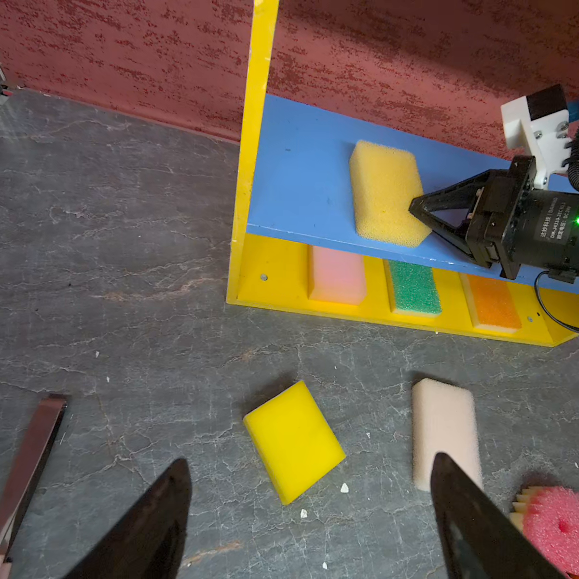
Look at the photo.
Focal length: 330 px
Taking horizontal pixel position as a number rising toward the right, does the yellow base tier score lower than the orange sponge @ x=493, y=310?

yes

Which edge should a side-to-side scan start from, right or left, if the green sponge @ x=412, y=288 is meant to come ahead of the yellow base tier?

right

